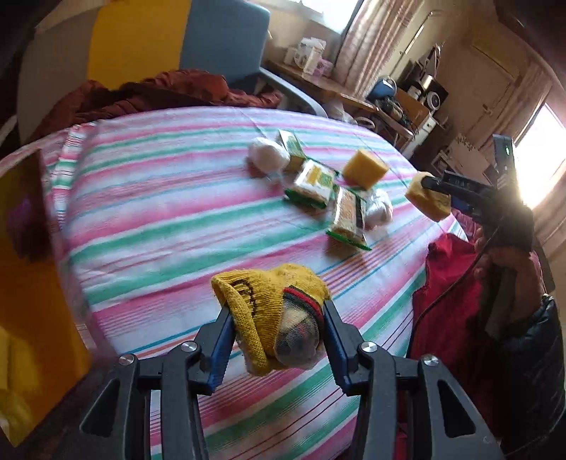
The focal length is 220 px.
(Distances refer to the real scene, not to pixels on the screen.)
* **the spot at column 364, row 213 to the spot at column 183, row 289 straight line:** 24 centimeters.
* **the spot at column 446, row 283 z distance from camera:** 27 centimeters.
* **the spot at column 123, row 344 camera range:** 12 centimeters.
